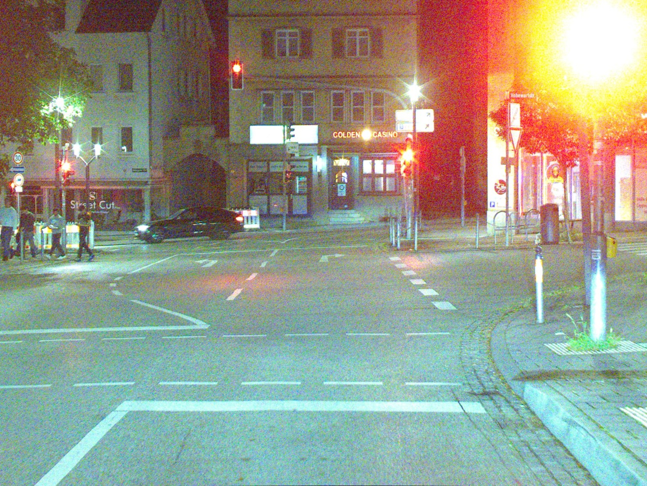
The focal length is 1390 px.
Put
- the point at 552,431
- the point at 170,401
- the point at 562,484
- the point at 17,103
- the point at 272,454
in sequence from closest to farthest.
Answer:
the point at 562,484 → the point at 272,454 → the point at 552,431 → the point at 170,401 → the point at 17,103

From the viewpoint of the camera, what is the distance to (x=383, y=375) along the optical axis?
495 inches

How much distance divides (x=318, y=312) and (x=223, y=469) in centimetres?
1128

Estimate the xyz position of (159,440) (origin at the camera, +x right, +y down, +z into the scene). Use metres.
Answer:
(-1.10, 1.31, 9.30)

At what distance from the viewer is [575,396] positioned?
10076 millimetres

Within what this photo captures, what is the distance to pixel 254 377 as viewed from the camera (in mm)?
12431

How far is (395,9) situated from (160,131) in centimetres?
1301

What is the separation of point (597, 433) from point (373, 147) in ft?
200

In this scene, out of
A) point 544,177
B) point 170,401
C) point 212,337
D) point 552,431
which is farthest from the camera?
point 544,177

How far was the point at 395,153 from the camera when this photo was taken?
70.1m

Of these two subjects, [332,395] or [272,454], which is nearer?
[272,454]

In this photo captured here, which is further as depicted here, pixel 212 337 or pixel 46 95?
pixel 46 95

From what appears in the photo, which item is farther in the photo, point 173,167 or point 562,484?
point 173,167

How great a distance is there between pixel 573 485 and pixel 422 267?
23.7 metres

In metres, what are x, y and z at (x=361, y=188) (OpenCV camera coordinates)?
(1.93, -2.73, 70.59)

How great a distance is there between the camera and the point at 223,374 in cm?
1267

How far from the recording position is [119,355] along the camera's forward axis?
14.3 meters

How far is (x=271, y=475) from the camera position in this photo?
7.92 m

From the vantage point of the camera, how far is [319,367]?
13.1 m

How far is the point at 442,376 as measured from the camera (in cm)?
1248

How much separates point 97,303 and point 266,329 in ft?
20.0

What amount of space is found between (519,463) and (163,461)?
7.07ft

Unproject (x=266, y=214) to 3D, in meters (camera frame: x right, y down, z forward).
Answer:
(-2.74, -1.38, 66.92)
